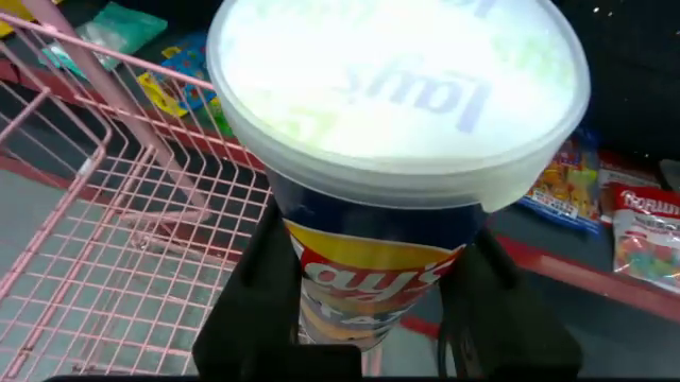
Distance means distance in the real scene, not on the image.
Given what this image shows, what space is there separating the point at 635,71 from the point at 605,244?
0.961 feet

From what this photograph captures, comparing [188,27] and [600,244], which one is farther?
[188,27]

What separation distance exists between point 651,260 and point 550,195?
18.2 cm

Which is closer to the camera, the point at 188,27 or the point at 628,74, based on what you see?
the point at 628,74

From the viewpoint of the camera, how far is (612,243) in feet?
1.854

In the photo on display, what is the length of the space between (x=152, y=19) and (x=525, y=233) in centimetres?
81.5

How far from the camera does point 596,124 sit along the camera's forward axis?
0.654m

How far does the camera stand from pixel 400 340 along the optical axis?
0.901 metres

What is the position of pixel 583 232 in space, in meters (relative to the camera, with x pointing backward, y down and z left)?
(-0.565, 0.055, -0.399)

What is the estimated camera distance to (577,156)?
24.19 inches

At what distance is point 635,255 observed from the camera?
21.55 inches

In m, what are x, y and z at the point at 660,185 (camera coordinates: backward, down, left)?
(-0.628, -0.027, -0.584)

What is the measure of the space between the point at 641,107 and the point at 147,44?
3.122 ft

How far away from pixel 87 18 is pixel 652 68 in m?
1.054

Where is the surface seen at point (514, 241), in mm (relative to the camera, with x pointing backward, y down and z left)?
(-545, 67, -274)

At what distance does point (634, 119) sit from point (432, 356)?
27.03 inches

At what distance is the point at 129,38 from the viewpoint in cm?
64.5

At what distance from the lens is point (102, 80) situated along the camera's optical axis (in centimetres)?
39.8

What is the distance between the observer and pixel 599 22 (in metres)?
0.520

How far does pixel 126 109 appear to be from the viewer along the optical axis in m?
0.437

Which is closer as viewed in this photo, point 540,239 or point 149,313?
point 540,239
